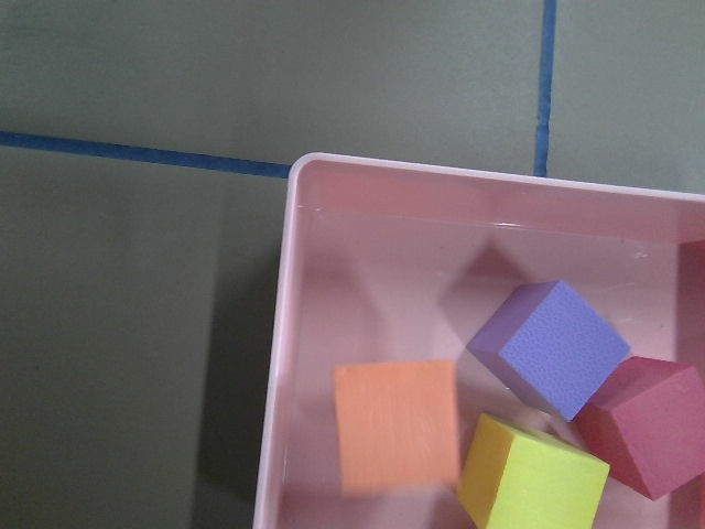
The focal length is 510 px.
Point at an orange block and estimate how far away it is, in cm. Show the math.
Position in the image: (394, 408)
Opposite edges: (393, 363), (402, 486)
Apparent span = √((402 - 393)² + (486 - 363)²) = 123 px
Physical span ≈ 6.6 cm
Depth = focal length · physical span / apparent span = 510 · 6.6 / 123 = 27.4 cm
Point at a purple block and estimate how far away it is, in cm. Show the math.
Position in the image: (552, 349)
Opposite edges: (502, 304), (596, 389)
Apparent span = √((596 - 502)² + (389 - 304)²) = 127 px
Physical span ≈ 8.2 cm
Depth = focal length · physical span / apparent span = 510 · 8.2 / 127 = 32.9 cm
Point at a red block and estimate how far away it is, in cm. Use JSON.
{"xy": [642, 423], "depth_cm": 31.0}
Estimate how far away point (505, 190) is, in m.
0.290
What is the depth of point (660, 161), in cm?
39.1
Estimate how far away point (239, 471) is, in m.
0.349
